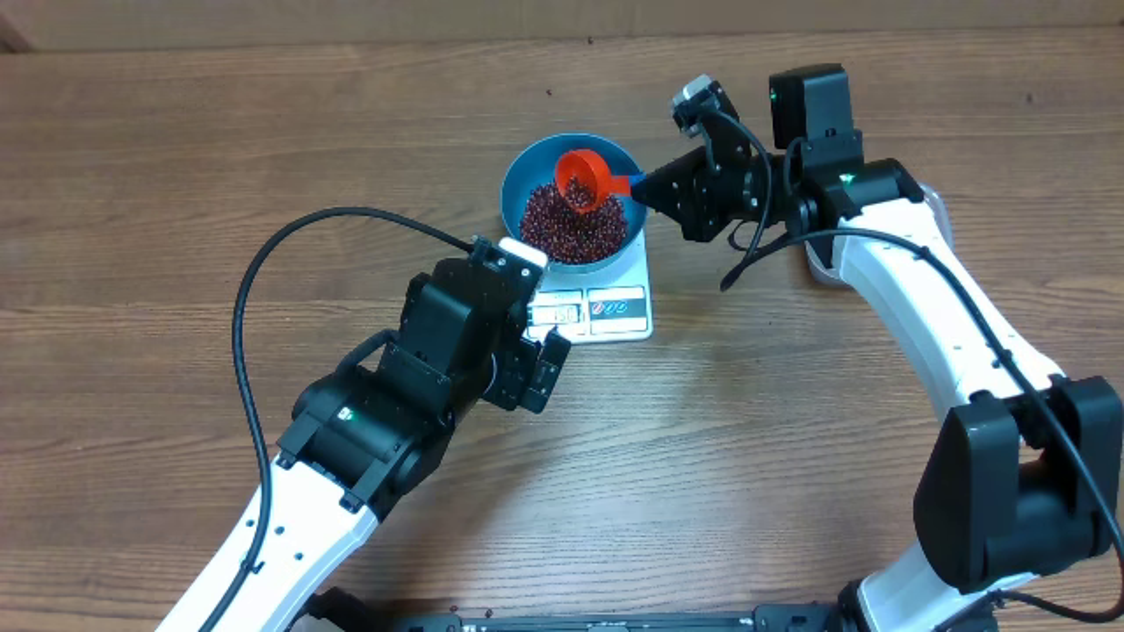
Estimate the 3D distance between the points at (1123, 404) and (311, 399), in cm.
45.7
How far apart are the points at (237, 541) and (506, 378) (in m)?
0.250
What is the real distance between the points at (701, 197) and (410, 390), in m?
0.330
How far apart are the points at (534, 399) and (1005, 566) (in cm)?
35.0
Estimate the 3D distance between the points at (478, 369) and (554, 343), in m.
0.121
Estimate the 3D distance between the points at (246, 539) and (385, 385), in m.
0.127
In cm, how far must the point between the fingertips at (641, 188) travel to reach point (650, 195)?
1.7
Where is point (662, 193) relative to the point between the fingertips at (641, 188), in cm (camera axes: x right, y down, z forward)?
2.0, 0.7, -1.1
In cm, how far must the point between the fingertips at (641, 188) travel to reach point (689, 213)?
7.2
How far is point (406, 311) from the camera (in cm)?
66.4
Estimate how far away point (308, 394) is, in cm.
49.2
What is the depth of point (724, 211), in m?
0.723
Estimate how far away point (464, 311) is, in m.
0.488
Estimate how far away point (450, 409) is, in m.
0.538
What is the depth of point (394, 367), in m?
0.517
